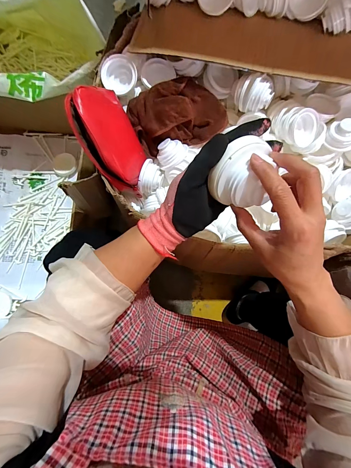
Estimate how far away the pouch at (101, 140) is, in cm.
45.8
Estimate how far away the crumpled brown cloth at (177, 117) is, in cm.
49.5
